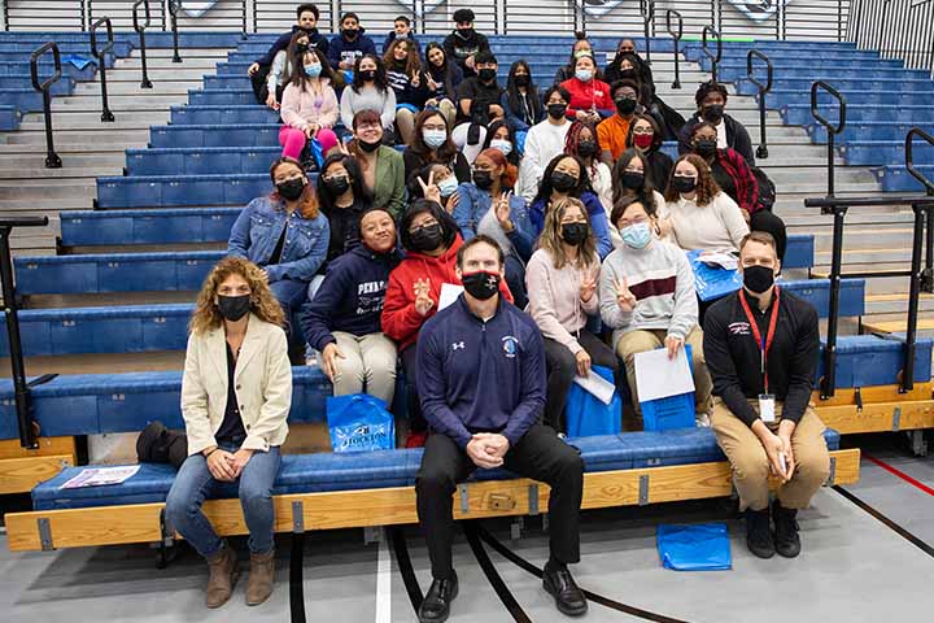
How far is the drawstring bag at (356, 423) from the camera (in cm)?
323.8
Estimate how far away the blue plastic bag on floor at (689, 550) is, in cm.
298.6
